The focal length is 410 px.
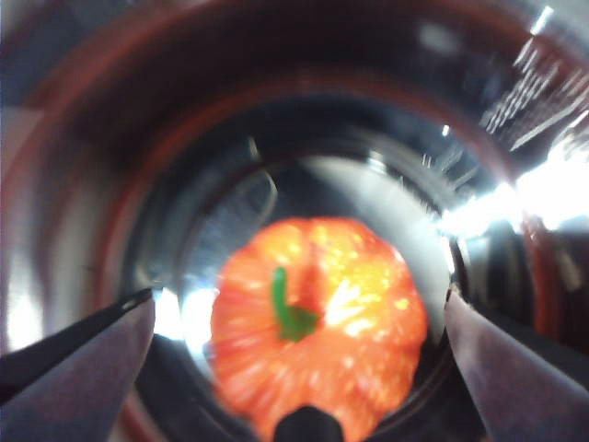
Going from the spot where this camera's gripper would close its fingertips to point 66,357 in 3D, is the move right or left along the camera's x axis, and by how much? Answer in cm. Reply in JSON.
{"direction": "left", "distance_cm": 4.4}

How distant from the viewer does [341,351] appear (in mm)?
133

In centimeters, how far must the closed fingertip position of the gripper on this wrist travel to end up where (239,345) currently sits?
2.5

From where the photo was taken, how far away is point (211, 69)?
0.540ft

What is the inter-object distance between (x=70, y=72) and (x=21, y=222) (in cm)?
5.4

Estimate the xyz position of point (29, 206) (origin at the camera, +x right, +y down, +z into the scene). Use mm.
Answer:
(-94, -5, 145)

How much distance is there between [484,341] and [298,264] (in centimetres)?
6.2

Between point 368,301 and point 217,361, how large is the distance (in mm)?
53

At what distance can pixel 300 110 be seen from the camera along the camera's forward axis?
19.3 centimetres

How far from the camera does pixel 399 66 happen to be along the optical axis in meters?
0.170

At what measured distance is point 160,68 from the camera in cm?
15.4

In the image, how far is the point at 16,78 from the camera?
0.423 feet

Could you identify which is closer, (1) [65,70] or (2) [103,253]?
(1) [65,70]

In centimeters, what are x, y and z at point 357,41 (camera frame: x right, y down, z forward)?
(2.2, -6.9, 16.2)

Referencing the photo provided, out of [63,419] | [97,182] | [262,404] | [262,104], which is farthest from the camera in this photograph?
[262,104]

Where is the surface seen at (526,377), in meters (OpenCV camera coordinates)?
(0.045, 0.032, 0.084)

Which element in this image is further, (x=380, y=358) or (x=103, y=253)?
(x=103, y=253)

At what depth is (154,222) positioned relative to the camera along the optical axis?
0.184 m

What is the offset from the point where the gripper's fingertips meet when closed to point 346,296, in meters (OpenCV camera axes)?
(0.015, 0.000, 0.004)

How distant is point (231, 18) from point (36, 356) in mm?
123

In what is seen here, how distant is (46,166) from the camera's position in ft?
0.479

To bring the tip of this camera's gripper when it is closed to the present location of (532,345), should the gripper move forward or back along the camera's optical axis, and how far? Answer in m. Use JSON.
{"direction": "back", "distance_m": 0.045}

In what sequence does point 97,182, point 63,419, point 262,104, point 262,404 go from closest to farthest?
1. point 63,419
2. point 262,404
3. point 97,182
4. point 262,104

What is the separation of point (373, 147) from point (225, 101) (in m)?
0.073

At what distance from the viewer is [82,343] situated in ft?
0.273

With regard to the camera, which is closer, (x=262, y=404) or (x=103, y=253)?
(x=262, y=404)

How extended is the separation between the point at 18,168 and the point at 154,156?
0.165 ft
